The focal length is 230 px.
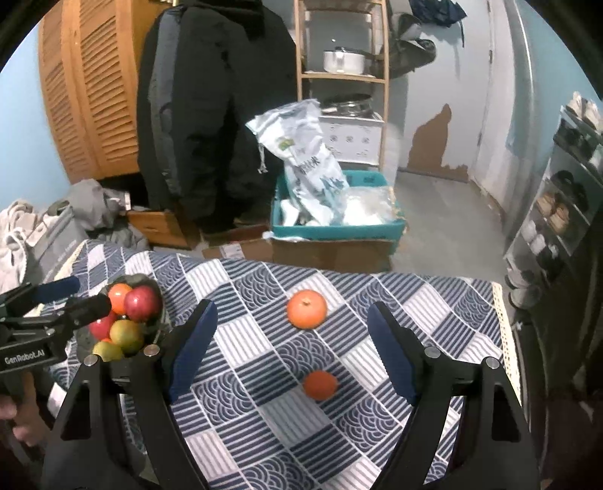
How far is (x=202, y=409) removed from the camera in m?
0.251

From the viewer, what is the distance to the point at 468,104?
1.038m

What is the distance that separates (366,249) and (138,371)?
1.994 feet

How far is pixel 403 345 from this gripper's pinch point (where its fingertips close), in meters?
0.067

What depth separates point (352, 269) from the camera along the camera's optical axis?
2.210 ft

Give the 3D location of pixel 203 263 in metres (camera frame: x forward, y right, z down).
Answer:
(0.445, -0.177, 0.039)

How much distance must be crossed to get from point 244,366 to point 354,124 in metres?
0.721

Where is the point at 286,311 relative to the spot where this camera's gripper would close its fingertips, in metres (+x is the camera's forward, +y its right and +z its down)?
(0.222, -0.008, 0.068)

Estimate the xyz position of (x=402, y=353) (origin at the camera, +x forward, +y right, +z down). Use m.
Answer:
(0.076, 0.043, 0.043)

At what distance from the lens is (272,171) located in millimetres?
666

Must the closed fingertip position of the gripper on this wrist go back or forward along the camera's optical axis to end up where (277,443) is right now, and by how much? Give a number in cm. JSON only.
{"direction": "forward", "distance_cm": 9.6}

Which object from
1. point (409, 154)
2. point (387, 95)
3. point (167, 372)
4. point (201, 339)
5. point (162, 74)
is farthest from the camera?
point (409, 154)

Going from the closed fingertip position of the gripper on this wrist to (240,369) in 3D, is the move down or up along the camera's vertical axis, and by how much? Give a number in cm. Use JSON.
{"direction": "down", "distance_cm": 15.4}

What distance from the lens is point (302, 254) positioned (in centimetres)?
63.0

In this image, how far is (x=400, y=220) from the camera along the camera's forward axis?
549 mm

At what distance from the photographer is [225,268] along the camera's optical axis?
43.6 cm

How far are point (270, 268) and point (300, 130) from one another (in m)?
0.395

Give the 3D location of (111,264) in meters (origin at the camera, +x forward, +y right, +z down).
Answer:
(0.477, -0.474, 0.054)

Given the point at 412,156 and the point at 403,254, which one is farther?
the point at 412,156

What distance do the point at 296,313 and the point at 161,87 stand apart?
664 millimetres

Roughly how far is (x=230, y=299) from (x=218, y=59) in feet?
1.961

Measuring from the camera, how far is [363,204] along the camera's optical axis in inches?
23.35

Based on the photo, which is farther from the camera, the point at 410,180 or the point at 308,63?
the point at 410,180

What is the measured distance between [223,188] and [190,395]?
0.617 m

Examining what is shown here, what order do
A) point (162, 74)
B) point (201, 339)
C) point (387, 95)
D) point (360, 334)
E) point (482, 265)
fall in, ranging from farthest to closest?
point (482, 265), point (387, 95), point (162, 74), point (360, 334), point (201, 339)

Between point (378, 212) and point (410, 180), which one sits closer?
point (378, 212)

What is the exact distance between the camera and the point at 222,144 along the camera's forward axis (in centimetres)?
60.6
